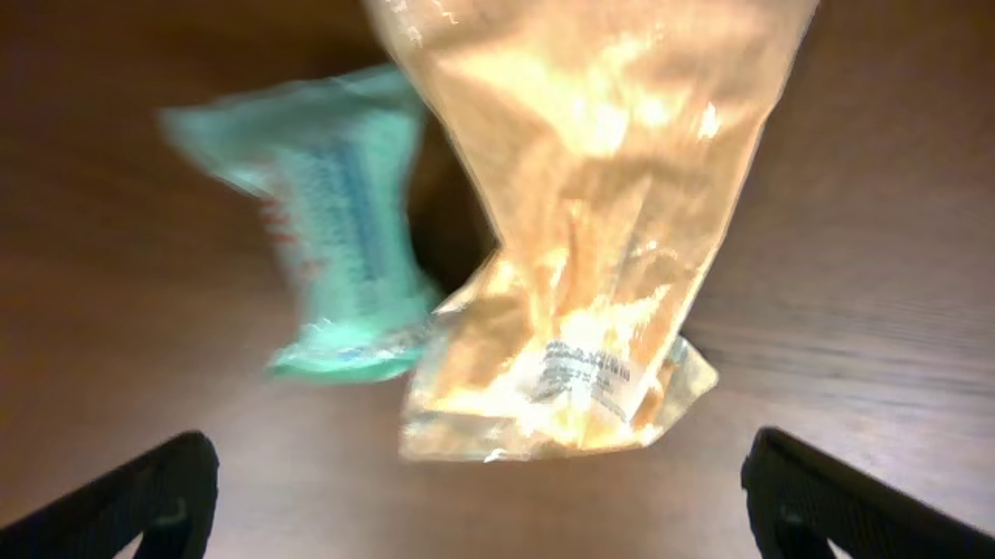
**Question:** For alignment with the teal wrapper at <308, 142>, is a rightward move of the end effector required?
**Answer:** no

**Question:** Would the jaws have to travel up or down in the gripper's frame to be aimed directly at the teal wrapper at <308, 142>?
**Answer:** up

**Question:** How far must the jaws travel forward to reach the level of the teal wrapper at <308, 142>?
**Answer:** 99 mm

